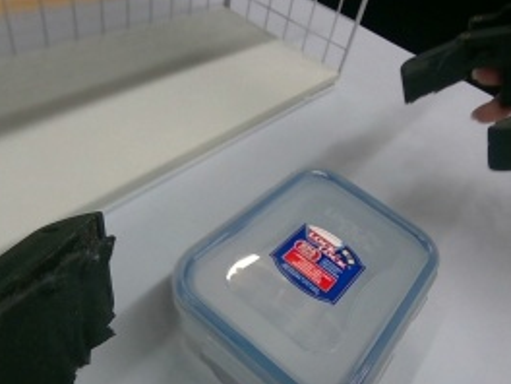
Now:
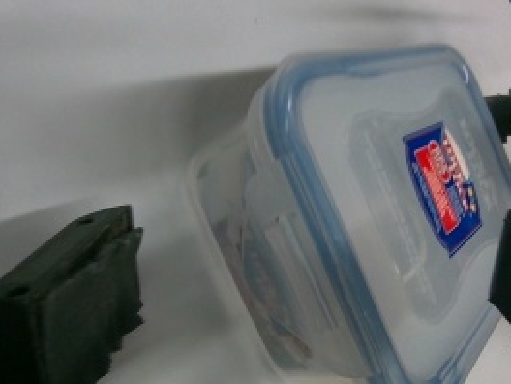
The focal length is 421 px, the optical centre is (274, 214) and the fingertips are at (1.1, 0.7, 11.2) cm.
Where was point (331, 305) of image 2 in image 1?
[241, 367]
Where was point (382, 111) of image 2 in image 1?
[251, 248]
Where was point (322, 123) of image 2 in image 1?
[210, 281]
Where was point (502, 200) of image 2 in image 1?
[389, 239]
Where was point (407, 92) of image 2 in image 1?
[269, 224]
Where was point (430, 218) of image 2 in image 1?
[306, 289]
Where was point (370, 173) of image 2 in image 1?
[249, 289]
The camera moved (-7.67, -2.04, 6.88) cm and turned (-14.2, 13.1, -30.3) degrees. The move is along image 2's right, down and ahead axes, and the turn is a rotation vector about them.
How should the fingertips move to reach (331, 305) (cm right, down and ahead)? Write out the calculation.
Same point in image 1: (241, 367)
Lens distortion: small
Without the rotation = (241, 367) rotated by (14.2, -13.1, 30.3) degrees = (101, 204)
Shift in x = 101 - 331 = -230 px
Pixels from centre = 101 - 274 = -173 px
Depth = (focal length * move right - pixels from centre * move ahead) / shift = (421 * (-7.67) - (-173) * 6.88) / (-230) = (-3229.07 - (-1190.24)) / (-230) = -2038.83 / (-230) = 8.9 cm
Right of the camera = (x - centre x) * depth / focal length = (331 - 274) * 8.9 / 421 = 1.2 cm
Down from the camera = (y - centre y) * depth / focal length = (305 - 214) * 8.9 / 421 = 1.9 cm
From the fingertips = (right, down, depth) - fingertips = (1.2, 1.9, 8.9) - (1.1, 0.7, 11.2) = (0.1, 1.2, -2.3) cm
Between the fingers? maybe
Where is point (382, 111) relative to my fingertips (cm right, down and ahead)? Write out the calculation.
Same point in image 1: (251, 248)
Lens distortion: small
Without the rotation = (251, 248) rotated by (14.2, -13.1, 30.3) degrees = (168, 103)
Shift in x = 168 - 382 = -214 px
Pixels from centre = 168 - 274 = -106 px
Depth = (focal length * move right - pixels from centre * move ahead) / shift = (421 * (-7.67) - (-106) * 6.88) / (-214) = (-3229.07 - (-729.28)) / (-214) = -2499.79 / (-214) = 11.7 cm
Right of the camera = (x - centre x) * depth / focal length = (382 - 274) * 11.7 / 421 = 3.0 cm
Down from the camera = (y - centre y) * depth / focal length = (111 - 214) * 11.7 / 421 = -2.9 cm
From the fingertips = (right, down, depth) - fingertips = (3.0, -2.9, 11.7) - (1.1, 0.7, 11.2) = (1.9, -3.6, 0.5) cm
Between the fingers? no
